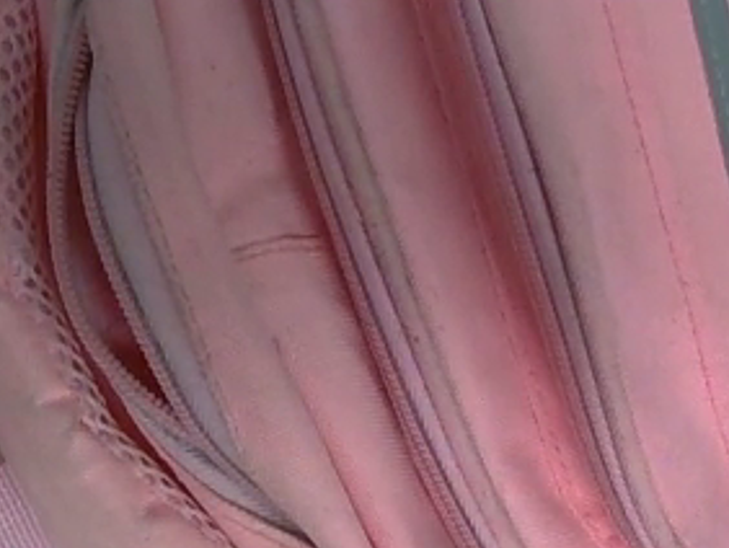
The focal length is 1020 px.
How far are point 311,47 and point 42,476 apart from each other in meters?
0.089

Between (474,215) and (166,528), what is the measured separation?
0.078 meters

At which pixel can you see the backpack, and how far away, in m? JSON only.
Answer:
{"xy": [572, 200], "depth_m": 0.178}

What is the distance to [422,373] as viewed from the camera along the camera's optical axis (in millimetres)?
176

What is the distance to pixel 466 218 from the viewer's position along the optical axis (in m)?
0.180

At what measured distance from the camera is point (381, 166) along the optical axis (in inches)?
6.94

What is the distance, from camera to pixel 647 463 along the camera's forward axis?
178 mm

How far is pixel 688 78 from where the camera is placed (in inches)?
7.58

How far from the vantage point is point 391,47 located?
0.596ft

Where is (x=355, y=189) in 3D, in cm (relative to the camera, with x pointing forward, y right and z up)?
(17.6, -0.1, 1.4)

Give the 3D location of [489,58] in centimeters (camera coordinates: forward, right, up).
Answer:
(18.1, 2.2, 3.8)

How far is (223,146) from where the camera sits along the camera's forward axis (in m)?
0.178

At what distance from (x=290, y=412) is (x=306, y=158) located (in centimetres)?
4.3

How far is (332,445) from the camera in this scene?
0.176 meters

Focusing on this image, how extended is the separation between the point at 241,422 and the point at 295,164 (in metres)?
0.045
